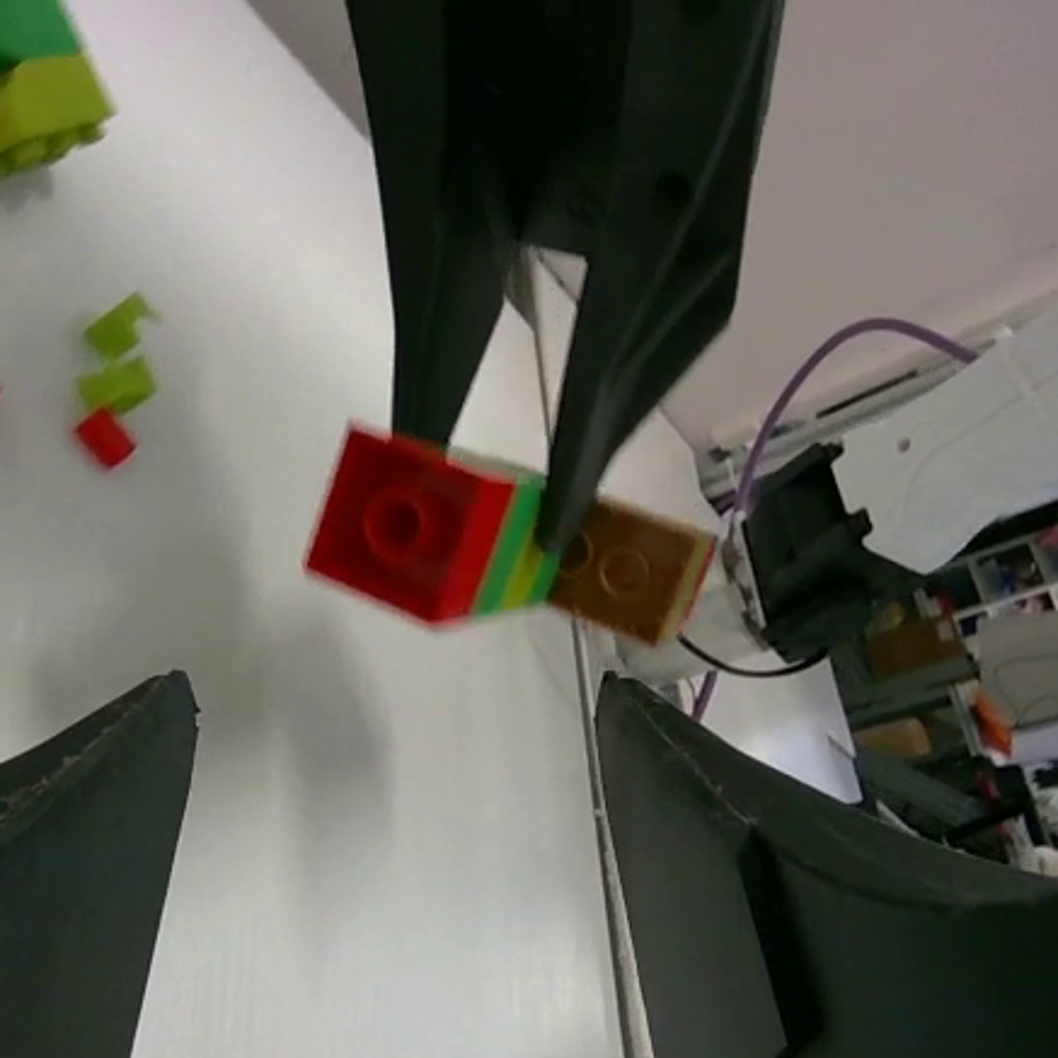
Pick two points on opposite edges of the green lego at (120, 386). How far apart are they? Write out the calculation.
True span ~ 2.1 cm
Edges: (86, 402), (150, 373)
Span in the image = sqrt((150 - 86)**2 + (402 - 373)**2) = 70 px
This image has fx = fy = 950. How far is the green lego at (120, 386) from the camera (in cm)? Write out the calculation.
Distance from the camera = focal length * true span / span in the image = 950 * 2.1 / 70 = 28.5 cm
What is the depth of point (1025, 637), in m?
2.939
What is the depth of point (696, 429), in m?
0.858
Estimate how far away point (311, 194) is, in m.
0.460
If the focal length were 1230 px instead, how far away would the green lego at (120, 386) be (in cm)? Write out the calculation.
Distance from the camera = focal length * true span / span in the image = 1230 * 2.1 / 70 = 36.9 cm
